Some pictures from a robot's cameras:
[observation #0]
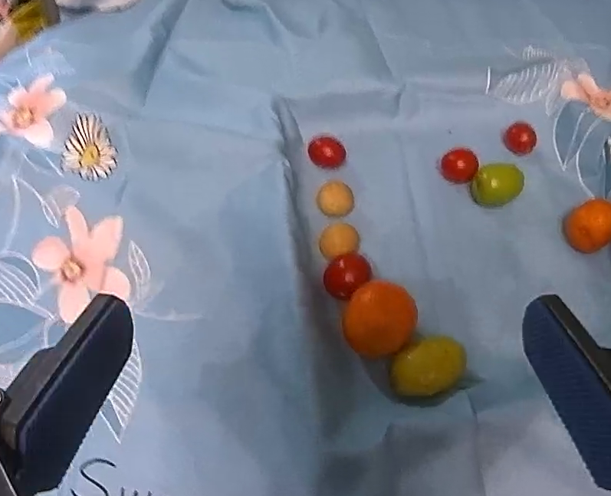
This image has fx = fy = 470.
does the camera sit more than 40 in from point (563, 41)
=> no
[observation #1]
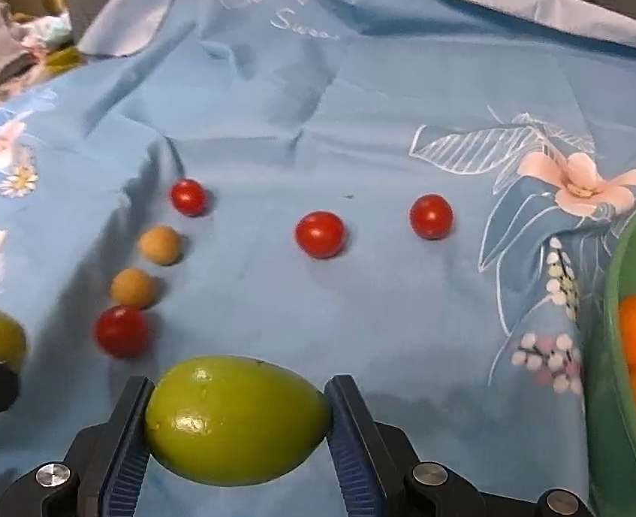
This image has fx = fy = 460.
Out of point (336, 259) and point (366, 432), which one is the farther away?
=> point (336, 259)
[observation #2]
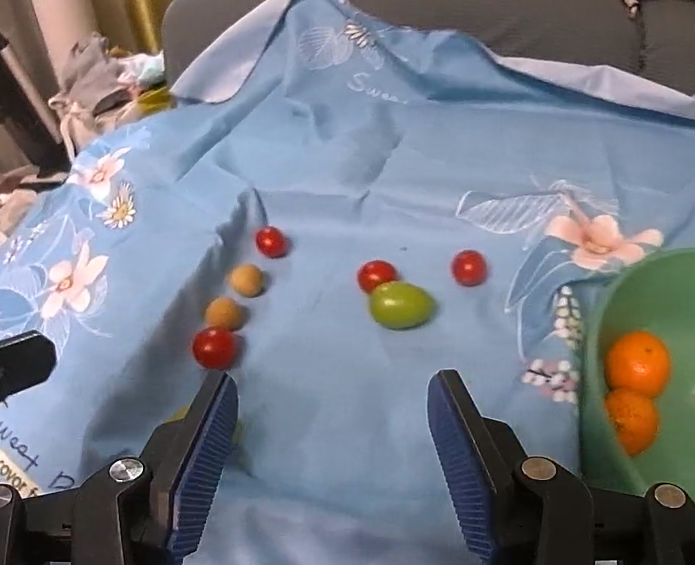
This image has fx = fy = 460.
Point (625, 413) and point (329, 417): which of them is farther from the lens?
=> point (329, 417)
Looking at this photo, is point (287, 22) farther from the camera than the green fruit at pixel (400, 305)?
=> yes
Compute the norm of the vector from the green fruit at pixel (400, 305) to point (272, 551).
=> 7.1 in
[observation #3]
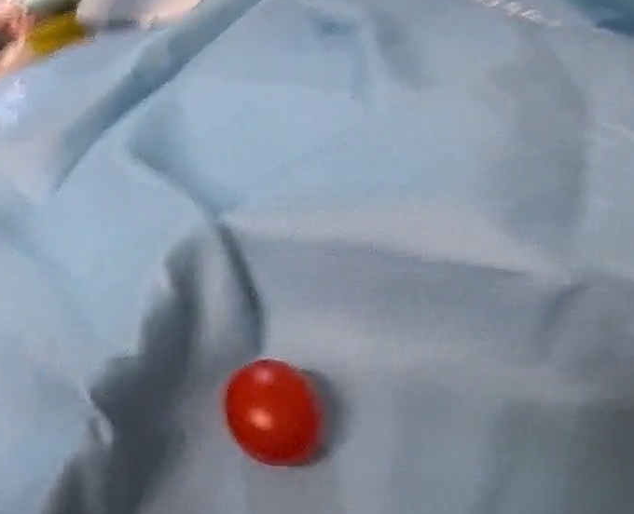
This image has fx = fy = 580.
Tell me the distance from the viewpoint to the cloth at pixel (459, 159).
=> 7.1 in
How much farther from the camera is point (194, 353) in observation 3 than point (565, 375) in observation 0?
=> 2.9 in
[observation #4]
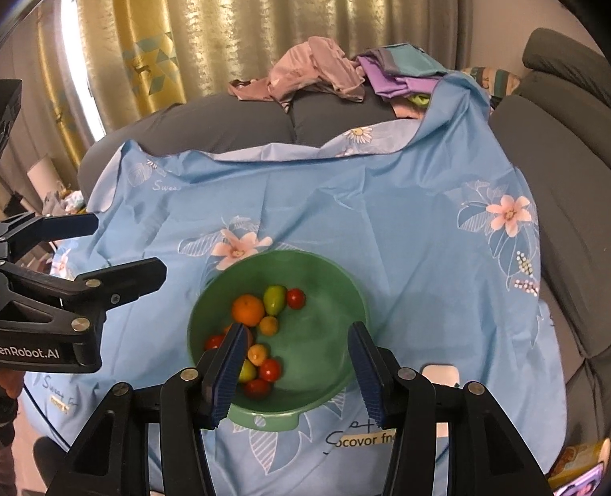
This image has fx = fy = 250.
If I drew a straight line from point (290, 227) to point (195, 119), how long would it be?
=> 17.5 in
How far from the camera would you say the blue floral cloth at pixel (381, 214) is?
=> 18.8 in
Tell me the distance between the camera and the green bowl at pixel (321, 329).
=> 12.3 in
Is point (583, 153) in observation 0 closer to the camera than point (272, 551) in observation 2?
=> no
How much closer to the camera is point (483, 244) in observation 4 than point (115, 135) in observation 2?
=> 7.9 in
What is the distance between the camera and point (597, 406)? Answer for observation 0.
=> 2.9 in
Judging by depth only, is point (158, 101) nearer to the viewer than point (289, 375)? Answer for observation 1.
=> no
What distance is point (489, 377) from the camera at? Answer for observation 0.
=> 10.4 in
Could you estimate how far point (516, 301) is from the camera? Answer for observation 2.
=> 12.8 in
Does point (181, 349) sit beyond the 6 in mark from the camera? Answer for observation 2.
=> yes
